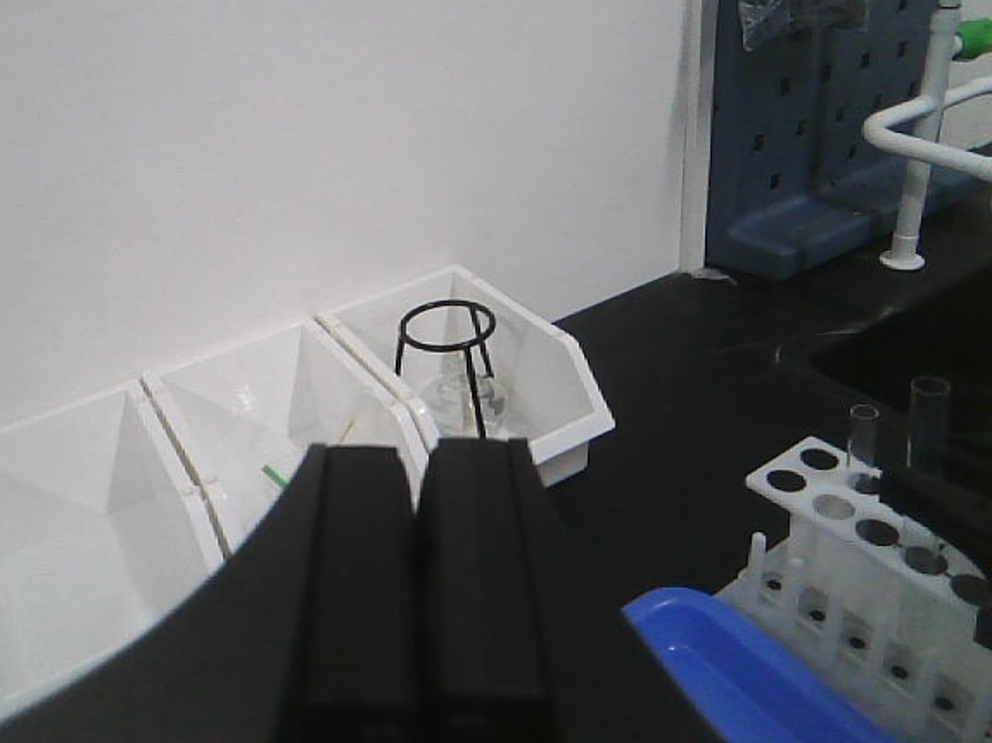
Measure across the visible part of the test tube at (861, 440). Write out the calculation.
Physical span ≈ 3.8 cm
Opposite edges: (860, 464), (864, 404)
Span in pixels = √((864 - 860)² + (464 - 404)²) = 60 px
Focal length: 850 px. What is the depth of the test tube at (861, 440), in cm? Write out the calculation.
Depth = focal length · physical span / span in pixels = 850 · 3.8 / 60 = 53.8 cm
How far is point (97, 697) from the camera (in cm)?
6.7
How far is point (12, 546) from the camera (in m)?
0.673
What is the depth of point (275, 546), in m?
0.093
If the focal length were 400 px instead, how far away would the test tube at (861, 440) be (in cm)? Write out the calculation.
Depth = focal length · physical span / span in pixels = 400 · 3.8 / 60 = 25.3 cm
